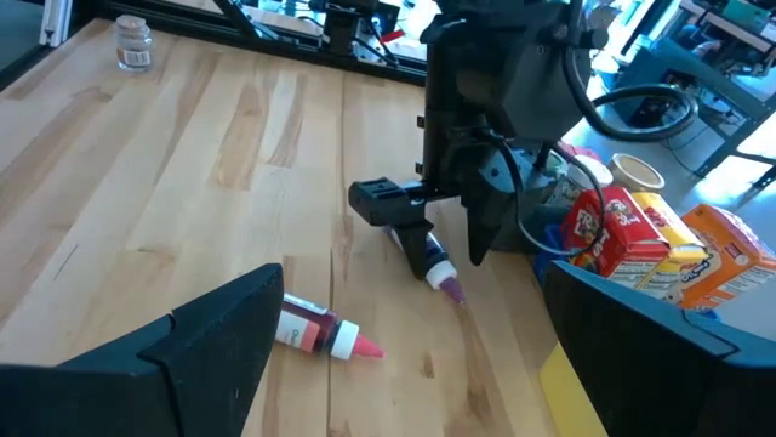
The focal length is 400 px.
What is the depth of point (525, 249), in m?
0.451
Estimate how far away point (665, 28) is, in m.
3.256
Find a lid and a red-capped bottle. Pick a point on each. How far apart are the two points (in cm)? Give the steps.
Lid: at (343, 345), depth ≈ 29.4 cm
Red-capped bottle: at (313, 331), depth ≈ 28.9 cm
Difference across the image ≈ 2.4 cm
Depth difference = 29.4 − 28.9 = 0.5 cm
Straight-line distance = √(difference across the image² + depth difference²) = √(2.4² + 0.5²) = 2.5 cm
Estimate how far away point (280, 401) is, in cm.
28.0
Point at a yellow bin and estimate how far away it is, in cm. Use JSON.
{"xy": [575, 413], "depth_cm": 29.6}
